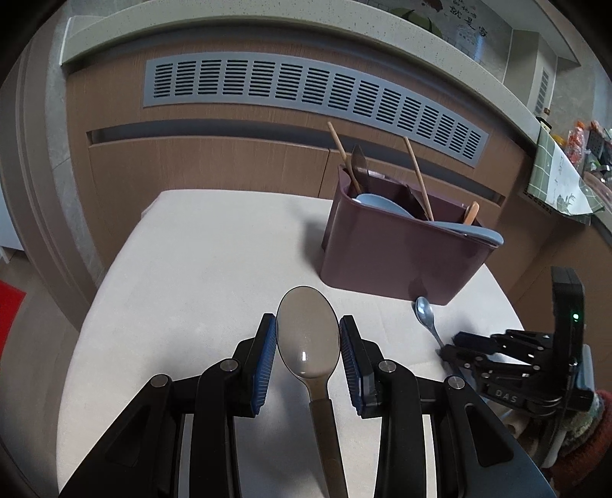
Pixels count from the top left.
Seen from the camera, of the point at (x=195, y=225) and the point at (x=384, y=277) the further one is the point at (x=195, y=225).
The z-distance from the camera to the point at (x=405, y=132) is 0.313 m.
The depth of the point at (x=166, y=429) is 0.045 m.
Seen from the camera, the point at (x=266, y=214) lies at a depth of 0.328 m.
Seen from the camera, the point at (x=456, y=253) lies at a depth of 0.205 m.
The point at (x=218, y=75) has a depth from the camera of 0.235 m.
